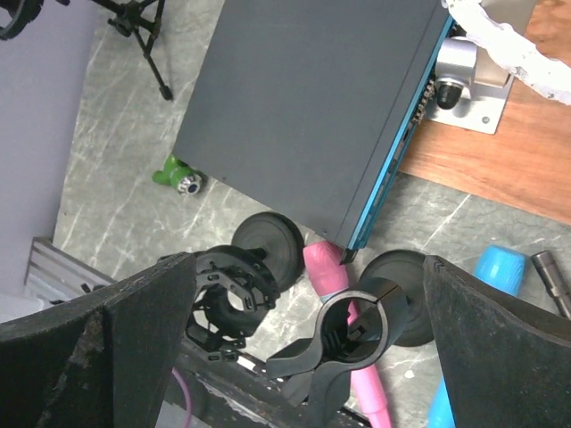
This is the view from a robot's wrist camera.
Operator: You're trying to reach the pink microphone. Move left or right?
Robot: Confirmed: right.
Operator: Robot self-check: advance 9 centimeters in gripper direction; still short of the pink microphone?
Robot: Yes.
